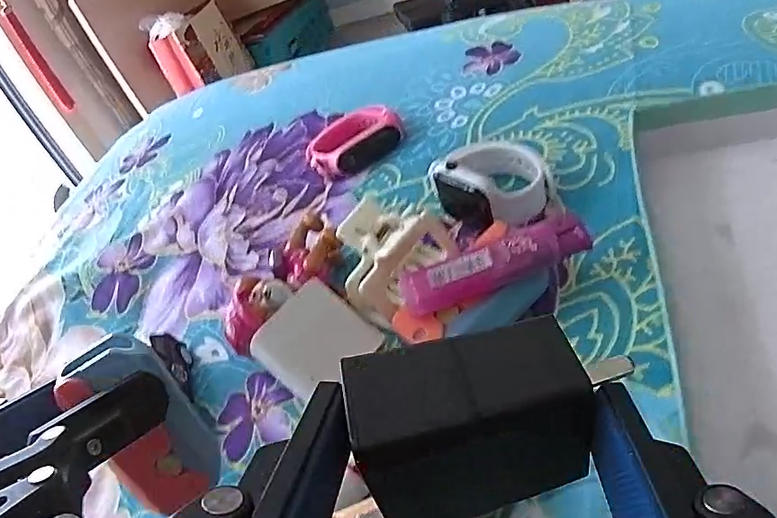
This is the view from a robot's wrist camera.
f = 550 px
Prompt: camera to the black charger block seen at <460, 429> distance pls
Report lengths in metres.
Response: 0.107 m

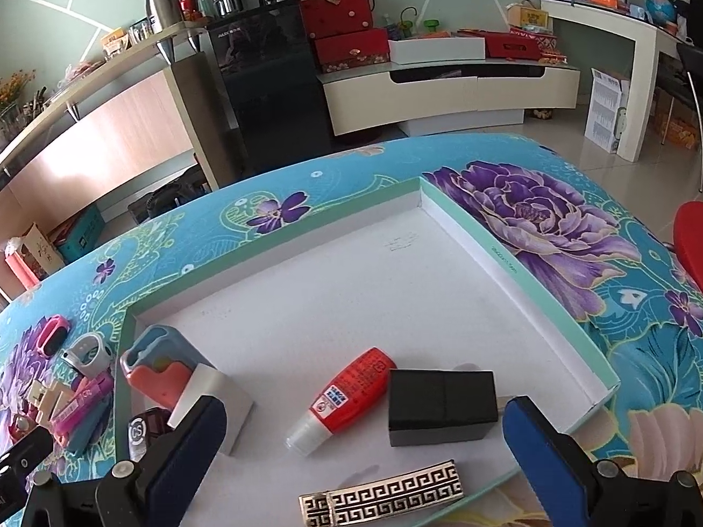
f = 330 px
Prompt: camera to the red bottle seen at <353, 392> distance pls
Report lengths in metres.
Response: 0.171 m

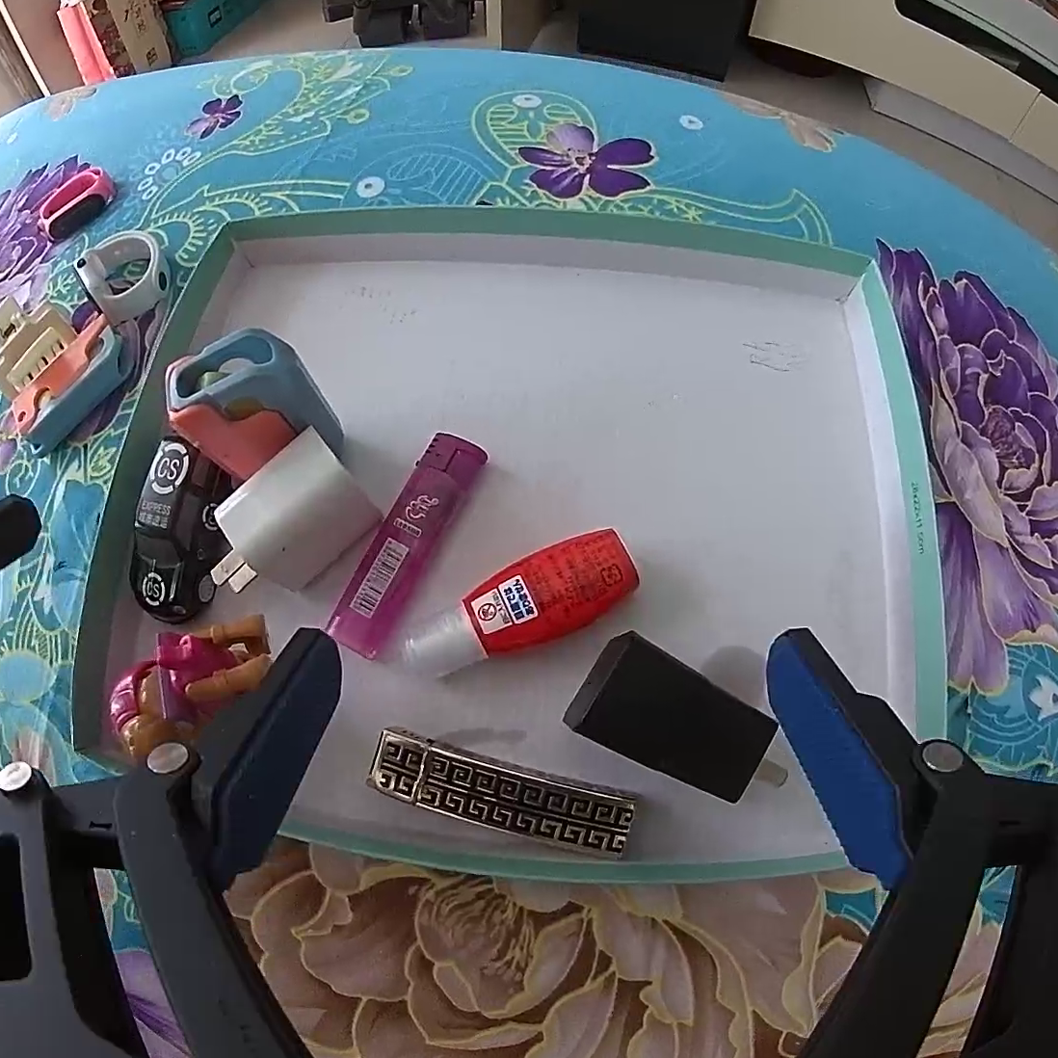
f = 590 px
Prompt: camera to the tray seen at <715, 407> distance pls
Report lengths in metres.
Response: 0.217 m

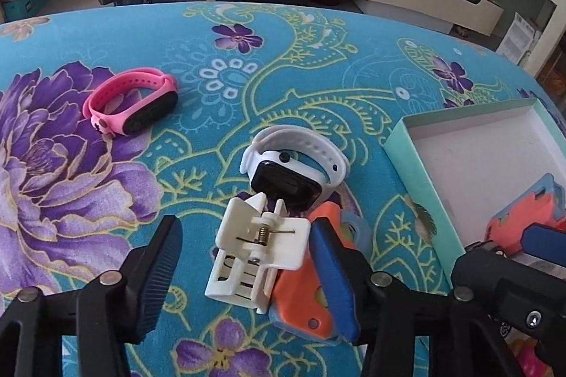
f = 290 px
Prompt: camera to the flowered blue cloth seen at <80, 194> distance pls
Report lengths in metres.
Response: 0.153 m

